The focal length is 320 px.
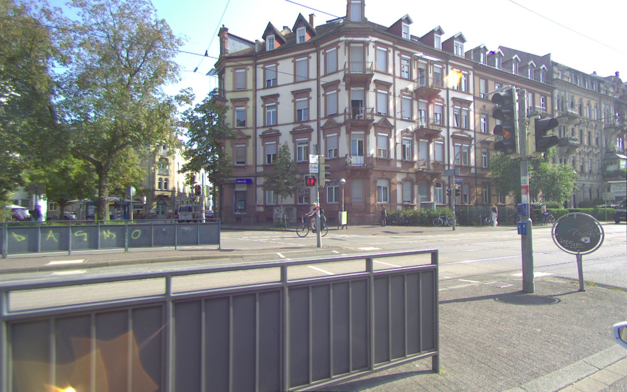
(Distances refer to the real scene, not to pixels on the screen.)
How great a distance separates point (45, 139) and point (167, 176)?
4914 cm

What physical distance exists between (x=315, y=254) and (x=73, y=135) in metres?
11.8

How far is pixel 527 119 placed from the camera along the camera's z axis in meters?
5.29

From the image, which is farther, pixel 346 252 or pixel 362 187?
pixel 362 187

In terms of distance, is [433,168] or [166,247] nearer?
[166,247]

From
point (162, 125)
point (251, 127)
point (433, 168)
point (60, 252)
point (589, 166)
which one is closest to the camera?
point (60, 252)

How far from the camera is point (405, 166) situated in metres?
28.9

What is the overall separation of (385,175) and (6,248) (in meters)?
24.2

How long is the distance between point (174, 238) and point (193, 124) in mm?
19385

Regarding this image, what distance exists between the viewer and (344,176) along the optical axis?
87.8ft

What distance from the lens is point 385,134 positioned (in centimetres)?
2795

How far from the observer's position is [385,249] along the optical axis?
1093 cm

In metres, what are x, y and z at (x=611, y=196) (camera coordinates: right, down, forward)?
(36.66, -0.17, 39.90)

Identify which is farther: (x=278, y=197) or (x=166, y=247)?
(x=278, y=197)

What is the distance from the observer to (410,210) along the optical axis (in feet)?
87.0

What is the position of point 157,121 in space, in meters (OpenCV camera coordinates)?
(-8.24, -3.86, 16.79)

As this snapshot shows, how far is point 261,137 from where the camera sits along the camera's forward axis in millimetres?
31089

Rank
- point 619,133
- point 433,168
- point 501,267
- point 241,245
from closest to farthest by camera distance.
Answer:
point 501,267 → point 241,245 → point 433,168 → point 619,133

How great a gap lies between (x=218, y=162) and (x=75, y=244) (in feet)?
62.4

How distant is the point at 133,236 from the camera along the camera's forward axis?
1016cm

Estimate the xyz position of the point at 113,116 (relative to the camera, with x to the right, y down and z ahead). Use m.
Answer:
(-9.93, -3.83, 15.74)

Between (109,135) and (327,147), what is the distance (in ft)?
54.4

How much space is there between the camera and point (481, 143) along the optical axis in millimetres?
34147
